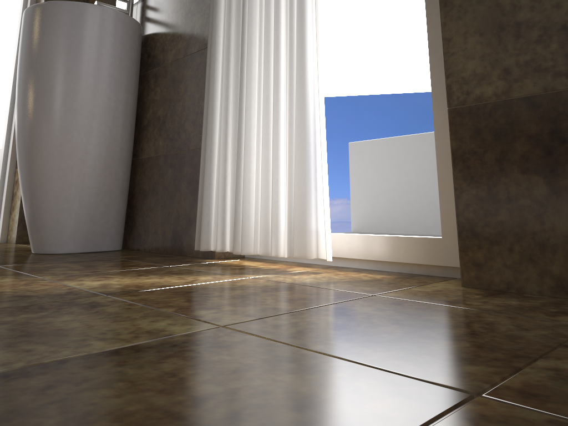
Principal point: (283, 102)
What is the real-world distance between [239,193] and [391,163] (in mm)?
2911

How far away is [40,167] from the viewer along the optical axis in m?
1.67

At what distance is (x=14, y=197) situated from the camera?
235 cm

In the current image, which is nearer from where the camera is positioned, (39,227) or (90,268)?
(90,268)

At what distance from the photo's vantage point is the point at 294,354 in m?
0.49

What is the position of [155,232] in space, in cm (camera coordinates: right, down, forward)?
(-47, 48, 176)

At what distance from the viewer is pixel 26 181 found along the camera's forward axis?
1.69m

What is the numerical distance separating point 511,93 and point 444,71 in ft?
0.50

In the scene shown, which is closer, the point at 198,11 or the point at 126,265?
the point at 126,265

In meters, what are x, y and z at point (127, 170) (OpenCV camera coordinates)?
(-0.61, 0.26, 1.86)

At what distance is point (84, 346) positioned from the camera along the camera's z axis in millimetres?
521

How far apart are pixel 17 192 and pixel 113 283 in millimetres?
1636

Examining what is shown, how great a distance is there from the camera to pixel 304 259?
54.6 inches

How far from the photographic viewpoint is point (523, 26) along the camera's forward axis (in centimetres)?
93

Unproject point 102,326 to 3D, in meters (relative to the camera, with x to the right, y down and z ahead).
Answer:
(-0.23, 0.29, 0.61)

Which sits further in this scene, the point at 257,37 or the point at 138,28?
the point at 138,28

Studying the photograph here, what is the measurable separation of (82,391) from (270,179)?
3.03 ft

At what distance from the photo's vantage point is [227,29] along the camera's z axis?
1.54 m

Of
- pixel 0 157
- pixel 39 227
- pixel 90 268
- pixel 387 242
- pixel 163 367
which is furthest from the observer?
pixel 0 157

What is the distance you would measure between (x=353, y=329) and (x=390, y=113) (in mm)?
15381

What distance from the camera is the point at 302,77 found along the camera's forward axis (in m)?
1.26

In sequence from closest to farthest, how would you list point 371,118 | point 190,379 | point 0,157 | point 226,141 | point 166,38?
point 190,379, point 226,141, point 166,38, point 0,157, point 371,118

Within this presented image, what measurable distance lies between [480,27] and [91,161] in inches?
53.8
